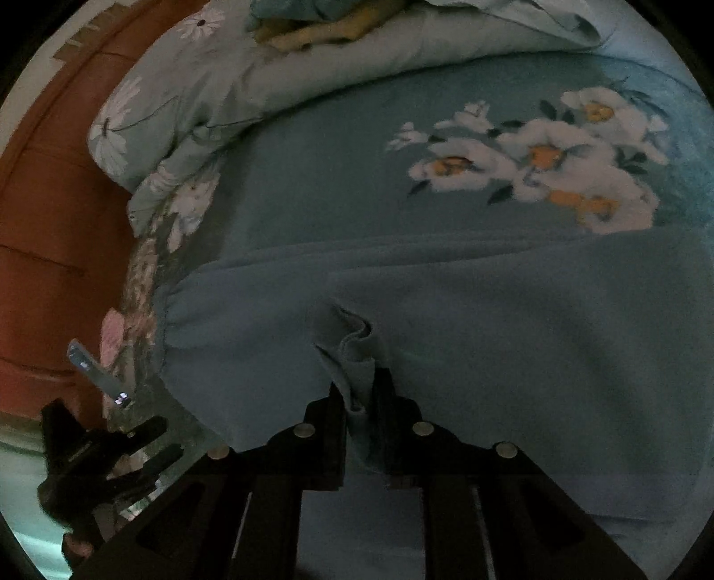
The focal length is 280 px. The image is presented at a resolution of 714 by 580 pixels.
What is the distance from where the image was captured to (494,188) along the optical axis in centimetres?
13.3

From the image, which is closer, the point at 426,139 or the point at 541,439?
the point at 541,439

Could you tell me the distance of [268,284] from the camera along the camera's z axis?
198mm

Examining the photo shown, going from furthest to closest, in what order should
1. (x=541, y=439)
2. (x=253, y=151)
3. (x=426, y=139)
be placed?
(x=253, y=151)
(x=426, y=139)
(x=541, y=439)

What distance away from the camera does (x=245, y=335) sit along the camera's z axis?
188 mm

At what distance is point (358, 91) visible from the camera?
210mm

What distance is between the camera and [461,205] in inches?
5.58

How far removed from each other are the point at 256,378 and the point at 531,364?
0.565 feet

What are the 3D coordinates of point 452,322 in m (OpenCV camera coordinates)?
(0.047, 0.009, 0.125)

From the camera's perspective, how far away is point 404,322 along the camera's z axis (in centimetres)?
13.7

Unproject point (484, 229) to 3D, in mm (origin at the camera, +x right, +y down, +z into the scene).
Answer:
(69, -40, 131)

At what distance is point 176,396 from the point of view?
202 mm

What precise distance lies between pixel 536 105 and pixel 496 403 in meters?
0.195

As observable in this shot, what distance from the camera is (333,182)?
0.198m

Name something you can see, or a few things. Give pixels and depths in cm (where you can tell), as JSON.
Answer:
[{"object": "teal sheet", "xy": [334, 188], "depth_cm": 19.5}, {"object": "pants", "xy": [352, 357]}]

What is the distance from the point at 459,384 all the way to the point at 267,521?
0.331 feet

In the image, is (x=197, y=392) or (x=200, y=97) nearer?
(x=197, y=392)
